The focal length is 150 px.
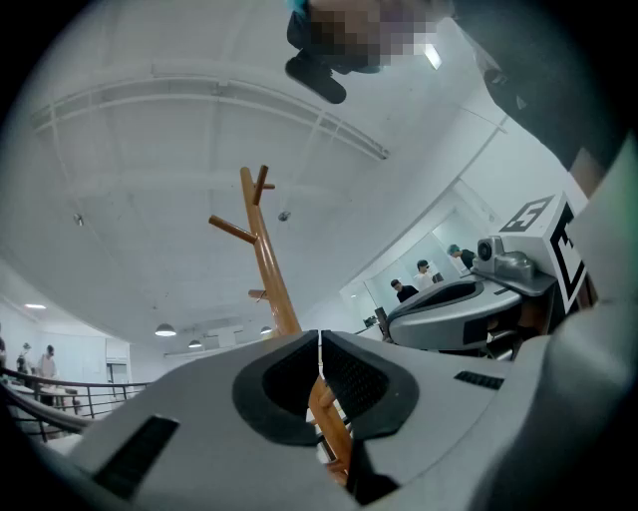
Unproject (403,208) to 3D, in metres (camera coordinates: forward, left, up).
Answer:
(2.274, -1.419, 0.807)

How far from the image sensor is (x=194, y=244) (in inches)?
100.50

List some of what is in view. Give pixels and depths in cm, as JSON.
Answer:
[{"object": "coat rack", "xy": [270, 268], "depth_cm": 22.6}]

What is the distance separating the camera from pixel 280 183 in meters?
2.35

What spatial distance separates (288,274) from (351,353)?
4.72m

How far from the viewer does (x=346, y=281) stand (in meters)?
3.55

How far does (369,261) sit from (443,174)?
2.01 m

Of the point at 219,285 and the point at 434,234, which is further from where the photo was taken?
the point at 219,285

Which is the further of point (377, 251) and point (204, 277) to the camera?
point (204, 277)

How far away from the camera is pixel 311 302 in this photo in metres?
4.67

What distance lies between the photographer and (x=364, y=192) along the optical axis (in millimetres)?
2834

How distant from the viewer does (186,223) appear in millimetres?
2144

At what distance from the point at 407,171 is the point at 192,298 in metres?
6.33

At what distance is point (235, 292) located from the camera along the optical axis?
14.591ft

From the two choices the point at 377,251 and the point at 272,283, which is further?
the point at 377,251

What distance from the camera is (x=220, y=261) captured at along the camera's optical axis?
323.6cm

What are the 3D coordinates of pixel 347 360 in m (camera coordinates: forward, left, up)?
(0.075, -0.016, -0.059)

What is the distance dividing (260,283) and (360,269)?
3.05 meters
